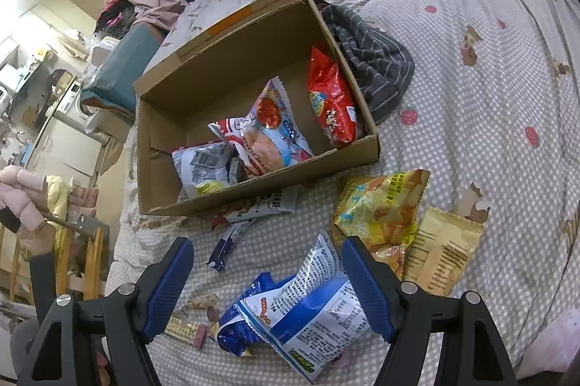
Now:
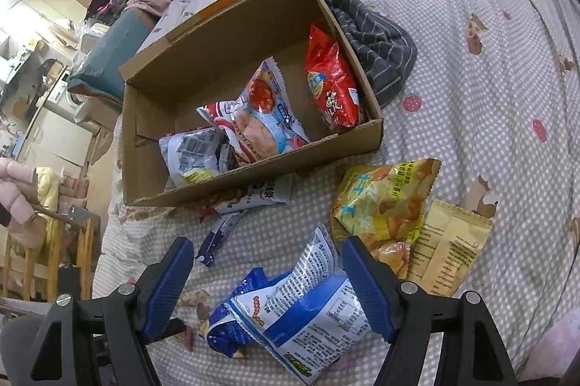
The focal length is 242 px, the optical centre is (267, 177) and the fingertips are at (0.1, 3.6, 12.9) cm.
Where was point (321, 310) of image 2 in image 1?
[323, 309]
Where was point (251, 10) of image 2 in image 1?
[257, 30]
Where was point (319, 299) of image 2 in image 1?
[321, 298]
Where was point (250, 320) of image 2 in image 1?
[257, 320]
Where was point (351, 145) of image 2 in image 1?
[351, 158]
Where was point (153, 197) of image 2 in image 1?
[167, 206]
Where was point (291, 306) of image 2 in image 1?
[295, 305]
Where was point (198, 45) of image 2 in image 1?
[208, 64]
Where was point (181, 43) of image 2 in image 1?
[192, 62]
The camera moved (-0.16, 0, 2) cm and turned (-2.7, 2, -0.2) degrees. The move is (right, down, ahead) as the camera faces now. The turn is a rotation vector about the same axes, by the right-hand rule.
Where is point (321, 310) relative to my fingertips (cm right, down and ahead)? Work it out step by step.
In image 1: (323, 309)
Lens distortion: large, but it mostly cancels out here
Corrected for the turn = (323, 309) rotated by (2.7, -2, 0.2) degrees = (313, 294)
Shift in y = 294 - 310 = -16 px
Pixels from centre = 294 - 177 = 117 px
Depth = (focal length × move down - pixels from centre × move ahead) / shift = (242 × 0 - 117 × 2) / (-16) = (0 - 234) / (-16) = -234 / (-16) = 14.6 cm
Right of the camera ≈ 3.8 cm
Down from the camera ≈ 9.3 cm
Offset = (right, down, depth) - fingertips = (3.8, 9.3, 14.6) - (0.1, 3.6, 12.9) = (3.7, 5.7, 1.7) cm
Is that point where the fingertips would close? no
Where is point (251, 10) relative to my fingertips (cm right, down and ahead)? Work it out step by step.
In image 1: (257, 30)
Lens distortion: too large to triangulate
Estimated depth ≈ 22.4 cm
Right of the camera ≈ -1.8 cm
Down from the camera ≈ -18.7 cm
Offset = (right, down, depth) - fingertips = (-1.8, -18.7, 22.4) - (0.1, 3.6, 12.9) = (-1.9, -22.3, 9.5) cm
Is that point where the fingertips would close? no
